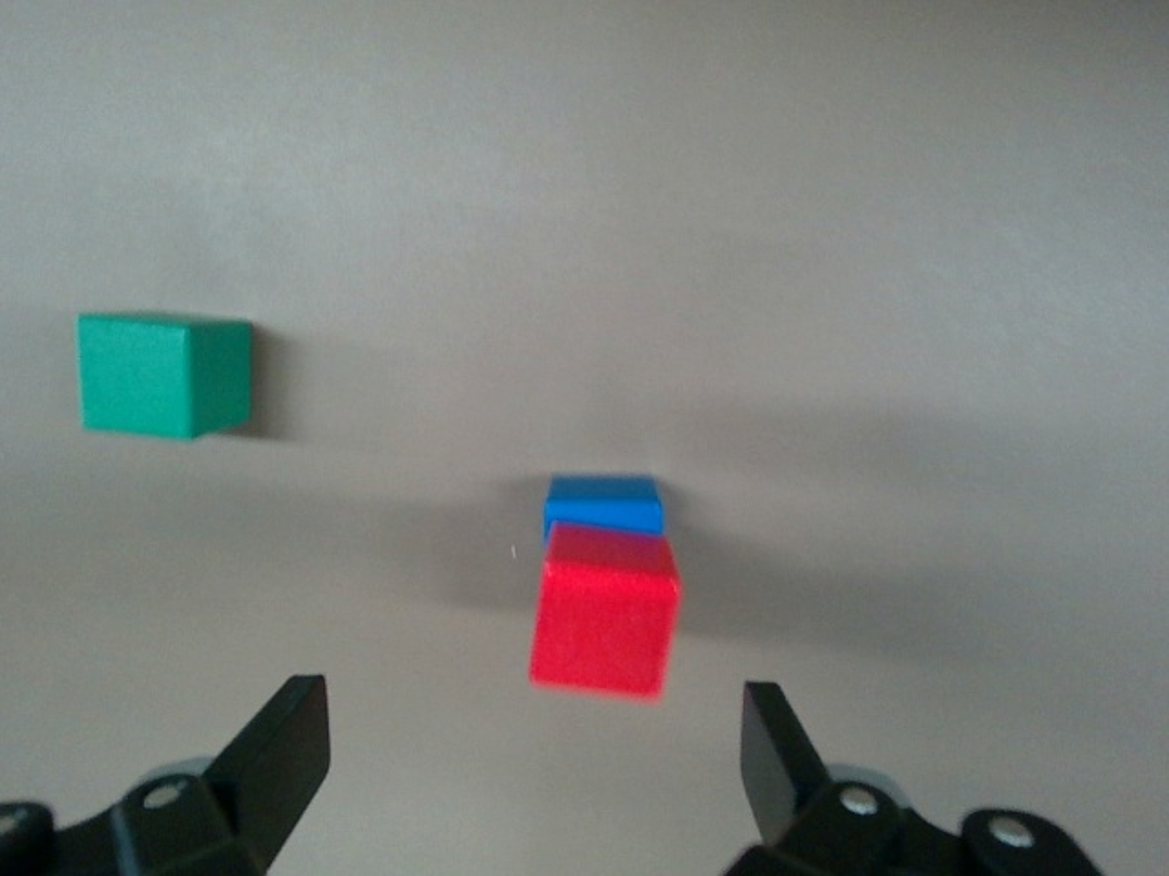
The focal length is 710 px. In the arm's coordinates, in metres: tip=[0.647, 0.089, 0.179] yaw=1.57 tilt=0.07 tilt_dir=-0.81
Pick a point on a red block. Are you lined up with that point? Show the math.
Red block: at (603, 612)
Where the gripper would land: (571, 555)
Offset right in the image ≈ 0.012 m
Offset up in the image ≈ -0.020 m
Image right, in the arm's axes = (cos(yaw), sin(yaw)) = (cos(1.57), sin(1.57)) = (0.001, 1.000)
Image up, in the arm's axes = (-sin(yaw), cos(yaw)) = (-1.000, 0.001)
Move = offset right * image right + offset up * image up = 0.012 * (0.001, 1.000) + (-0.020) * (-1.000, 0.001) = (0.020, 0.012) m
Goal = tip + move = (0.647, 0.089) + (0.020, 0.012) = (0.667, 0.101) m
Distance to move = sqrt(0.020^2 + 0.012^2) = 0.023 m
Lined up (within 0.02 m)? 0.023 >= 0.02, so no
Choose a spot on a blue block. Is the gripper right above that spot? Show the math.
Blue block: at (603, 502)
Where the gripper would land: (571, 555)
Offset right in the image ≈ 0.011 m
Offset up in the image ≈ 0.010 m
Image right, in the arm's axes = (cos(yaw), sin(yaw)) = (cos(1.57), sin(1.57)) = (0.001, 1.000)
Image up, in the arm's axes = (-sin(yaw), cos(yaw)) = (-1.000, 0.001)
Move = offset right * image right + offset up * image up = 0.011 * (0.001, 1.000) + 0.010 * (-1.000, 0.001) = (-0.010, 0.011) m
Goal = tip + move = (0.647, 0.089) + (-0.010, 0.011) = (0.637, 0.100) m
Distance to move = sqrt((-0.010)^2 + 0.011^2) = 0.015 m
Lined up (within 0.02 m)? 0.015 < 0.02, so yes
